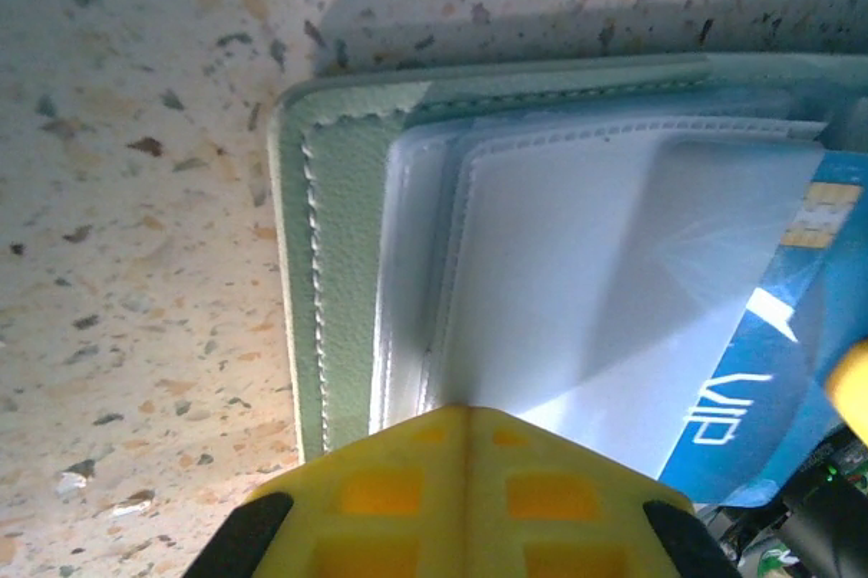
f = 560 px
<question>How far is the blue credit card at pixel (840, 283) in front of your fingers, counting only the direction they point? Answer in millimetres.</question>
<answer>11</answer>
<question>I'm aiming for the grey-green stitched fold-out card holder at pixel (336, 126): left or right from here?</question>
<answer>left</answer>
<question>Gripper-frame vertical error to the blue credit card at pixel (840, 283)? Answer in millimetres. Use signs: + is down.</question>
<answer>-24</answer>
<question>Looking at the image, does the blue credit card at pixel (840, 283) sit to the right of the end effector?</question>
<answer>Yes.</answer>
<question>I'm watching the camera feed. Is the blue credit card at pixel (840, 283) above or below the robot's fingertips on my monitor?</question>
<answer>Above.</answer>
